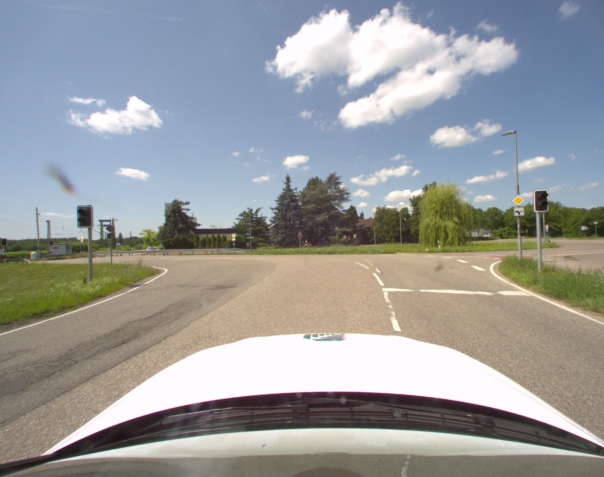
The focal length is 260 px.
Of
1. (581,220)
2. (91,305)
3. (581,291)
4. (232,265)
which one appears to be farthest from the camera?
(581,220)

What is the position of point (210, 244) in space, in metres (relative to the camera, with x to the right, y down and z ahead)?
(-16.36, 1.05, 47.77)

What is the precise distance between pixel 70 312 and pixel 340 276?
7.50 metres

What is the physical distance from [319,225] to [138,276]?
46.8 m

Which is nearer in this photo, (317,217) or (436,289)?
(436,289)

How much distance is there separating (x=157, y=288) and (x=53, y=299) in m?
2.45

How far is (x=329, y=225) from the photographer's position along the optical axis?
55707 millimetres

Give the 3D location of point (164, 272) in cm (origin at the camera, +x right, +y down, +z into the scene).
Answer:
(-731, 179, 1435)

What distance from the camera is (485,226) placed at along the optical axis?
228ft

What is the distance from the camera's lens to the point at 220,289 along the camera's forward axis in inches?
325

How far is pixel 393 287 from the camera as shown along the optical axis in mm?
7378

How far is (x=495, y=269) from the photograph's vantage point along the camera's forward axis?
10.3m

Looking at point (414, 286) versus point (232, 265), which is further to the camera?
point (232, 265)

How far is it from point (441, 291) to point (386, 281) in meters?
1.97

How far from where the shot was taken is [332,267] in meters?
12.6

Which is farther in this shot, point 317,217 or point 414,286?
point 317,217

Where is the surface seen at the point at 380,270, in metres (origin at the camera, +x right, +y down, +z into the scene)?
(3.48, 1.38, 10.96)

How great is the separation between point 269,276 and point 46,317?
610cm

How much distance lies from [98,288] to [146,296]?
2.09 metres

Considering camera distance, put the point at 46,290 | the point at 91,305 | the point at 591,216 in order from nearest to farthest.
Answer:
the point at 91,305, the point at 46,290, the point at 591,216

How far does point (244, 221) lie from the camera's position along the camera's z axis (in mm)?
68283

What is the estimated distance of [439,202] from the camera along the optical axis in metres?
34.0

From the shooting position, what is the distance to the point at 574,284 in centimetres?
532
